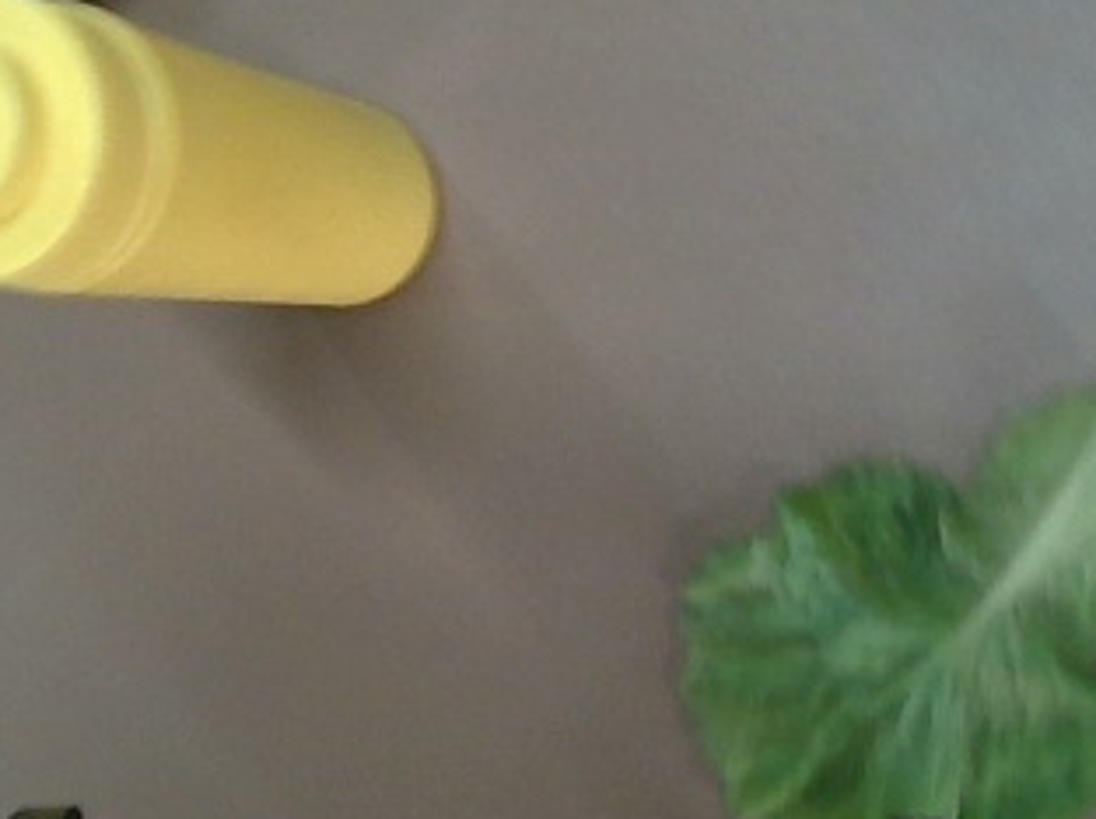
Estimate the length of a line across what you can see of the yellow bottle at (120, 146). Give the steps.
Physical size ≈ 5.8 cm
Edge pixels: (106, 291), (132, 26)
Apparent size = √((132 − 106)² + (291 − 26)²) = 266 px
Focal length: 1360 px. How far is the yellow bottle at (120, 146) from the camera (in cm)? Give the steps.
Distance from the camera = focal length × physical size ÷ apparent size = 1360 × 5.8 ÷ 266 = 29.7 cm
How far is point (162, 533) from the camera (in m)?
0.454
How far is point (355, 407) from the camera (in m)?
0.430
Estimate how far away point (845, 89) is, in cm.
38.1
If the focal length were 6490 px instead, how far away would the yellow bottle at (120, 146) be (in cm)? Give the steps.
Distance from the camera = focal length × physical size ÷ apparent size = 6490 × 5.8 ÷ 266 = 141.5 cm
